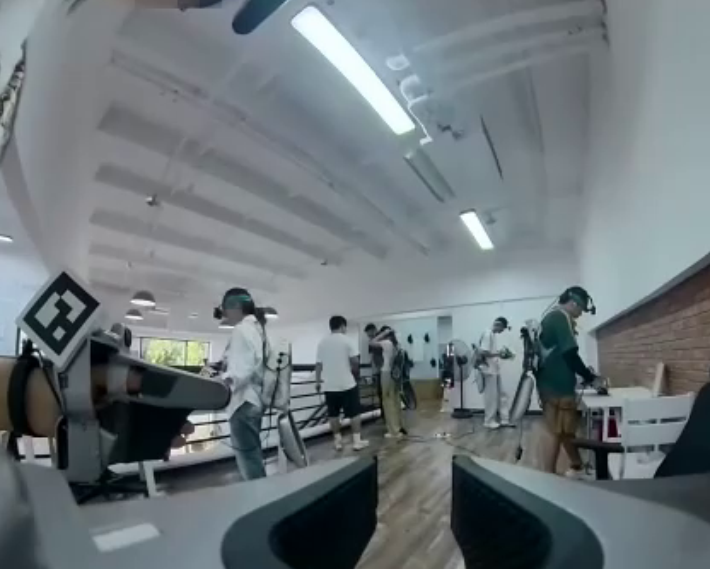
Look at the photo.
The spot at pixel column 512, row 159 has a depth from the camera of 2.46 m.
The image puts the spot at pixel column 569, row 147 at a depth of 2.00 m.
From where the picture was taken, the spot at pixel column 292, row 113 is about 2.45 m away.
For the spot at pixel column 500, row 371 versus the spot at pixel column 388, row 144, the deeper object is the spot at pixel column 500, row 371.
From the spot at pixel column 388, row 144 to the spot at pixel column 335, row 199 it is 1.38 m.
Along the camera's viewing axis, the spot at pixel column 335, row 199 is 3.96 m out.
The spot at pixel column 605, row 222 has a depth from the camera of 1.78 m.
